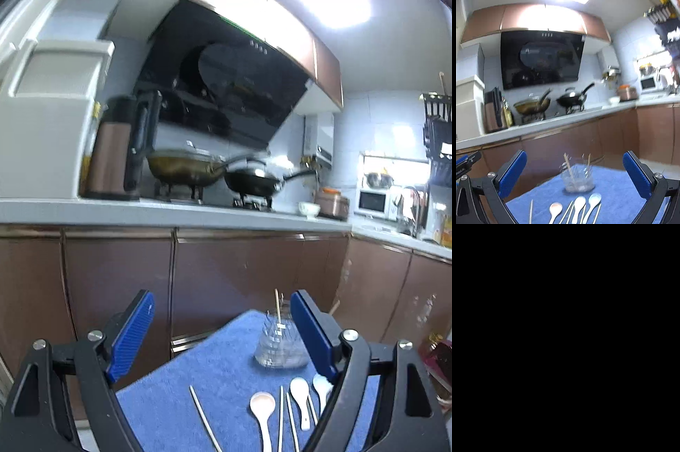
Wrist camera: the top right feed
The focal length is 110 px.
Looking at the black frying pan at (572, 99) and the jar at (578, 180), what sits nearer the lens is the jar.
The estimated depth of the black range hood at (541, 59) from the camera is 939 millimetres.
Of point (618, 186) and the white microwave at (648, 84), the camera is closer to point (618, 186).
Between point (566, 26) and point (515, 199), the one lying at greater depth is point (566, 26).
As far as I can tell, the spoons at (578, 207) are 319 millimetres from the camera.
Point (618, 186) lies at a distance from the golden wok at (532, 105) of about 762 millimetres.
The camera sees the golden wok at (532, 105) at a depth of 825 millimetres.
With point (556, 37) set to zero depth, point (556, 86) sits at 388 millimetres.
